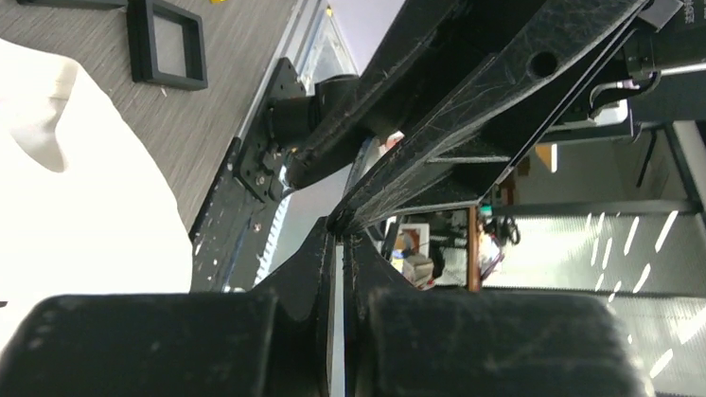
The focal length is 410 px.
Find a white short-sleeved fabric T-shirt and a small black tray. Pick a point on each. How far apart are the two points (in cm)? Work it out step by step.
White short-sleeved fabric T-shirt: at (63, 225), depth ≈ 26.8 cm
Small black tray: at (147, 6), depth ≈ 32.8 cm
Difference in the image plane ≈ 17.1 cm
Depth difference = 32.8 - 26.8 = 6.0 cm
Distance = √(difference in the image plane² + depth difference²) = √(17.1² + 6.0²) = 18.1 cm
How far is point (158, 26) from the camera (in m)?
0.36
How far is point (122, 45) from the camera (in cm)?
32.8
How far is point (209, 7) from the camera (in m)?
0.43
